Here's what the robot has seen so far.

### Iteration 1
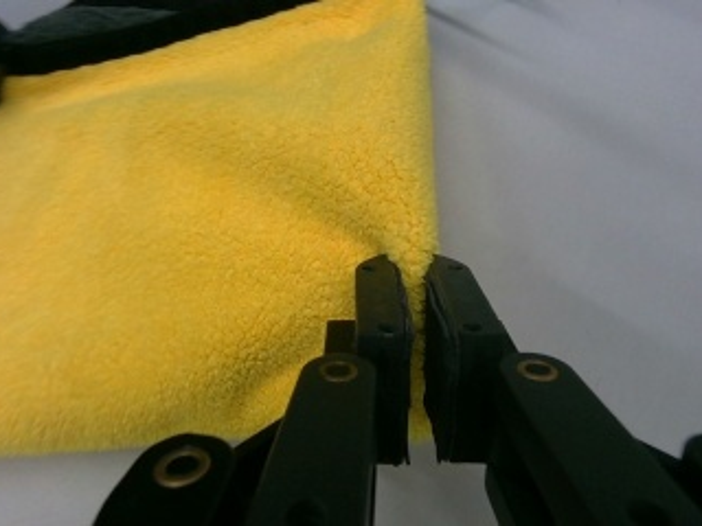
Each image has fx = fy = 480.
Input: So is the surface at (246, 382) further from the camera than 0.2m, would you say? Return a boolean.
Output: False
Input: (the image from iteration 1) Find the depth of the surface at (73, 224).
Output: It's about 0.150m away.
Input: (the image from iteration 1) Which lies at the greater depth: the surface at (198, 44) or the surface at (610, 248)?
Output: Probably the surface at (198, 44).

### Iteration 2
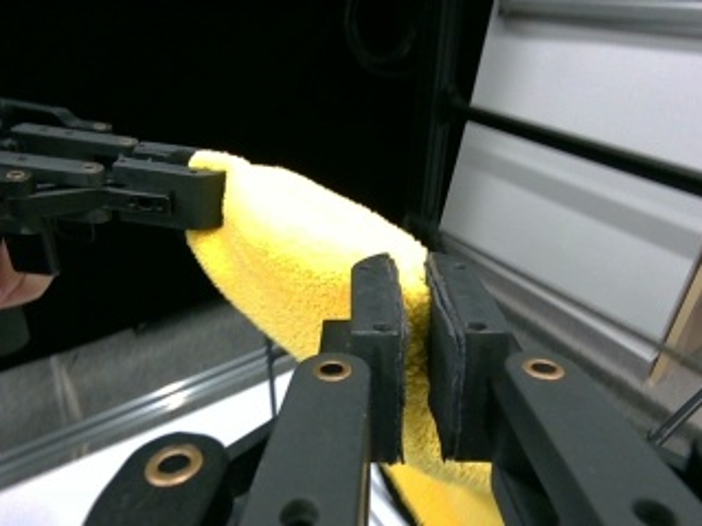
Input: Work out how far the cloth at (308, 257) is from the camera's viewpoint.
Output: Around 0.129m.
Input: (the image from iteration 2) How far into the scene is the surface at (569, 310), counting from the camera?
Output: The camera is 1.518m from the surface at (569, 310).
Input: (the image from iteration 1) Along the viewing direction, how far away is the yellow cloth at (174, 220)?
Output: 0.142m.

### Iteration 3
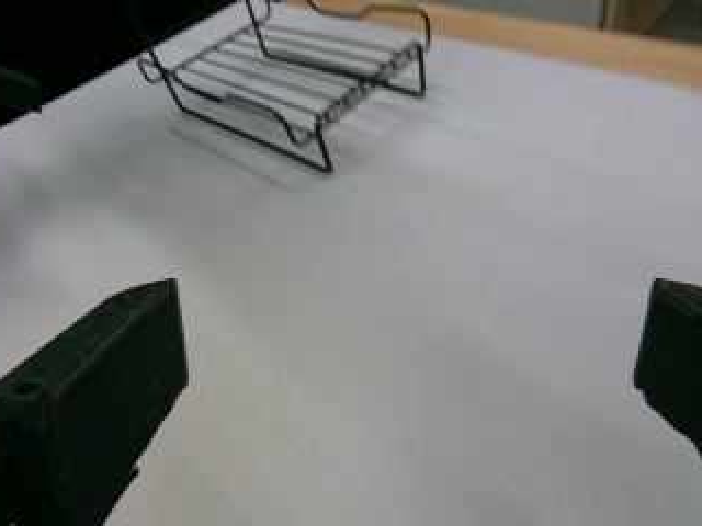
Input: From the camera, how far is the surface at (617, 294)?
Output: Estimated at 0.220m.
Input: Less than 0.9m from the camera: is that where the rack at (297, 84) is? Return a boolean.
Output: True
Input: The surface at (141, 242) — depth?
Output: Around 0.322m.
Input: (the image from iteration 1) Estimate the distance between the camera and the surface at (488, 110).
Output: Somewhere near 0.160m.
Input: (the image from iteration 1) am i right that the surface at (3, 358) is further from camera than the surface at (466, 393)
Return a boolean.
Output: True
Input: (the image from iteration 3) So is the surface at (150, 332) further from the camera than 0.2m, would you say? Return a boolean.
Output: False
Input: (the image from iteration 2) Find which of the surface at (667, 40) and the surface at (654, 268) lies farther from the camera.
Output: Looks like the surface at (654, 268).
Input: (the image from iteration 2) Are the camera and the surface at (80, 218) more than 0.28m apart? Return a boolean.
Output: False
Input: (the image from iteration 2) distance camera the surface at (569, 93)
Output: Depth: 1.307m.
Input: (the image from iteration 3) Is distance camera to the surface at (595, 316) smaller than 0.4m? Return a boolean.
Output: True
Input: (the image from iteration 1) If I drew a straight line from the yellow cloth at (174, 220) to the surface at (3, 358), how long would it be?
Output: That's roughly 0.055m.
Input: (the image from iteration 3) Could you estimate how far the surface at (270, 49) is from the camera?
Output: Depth: 0.487m.
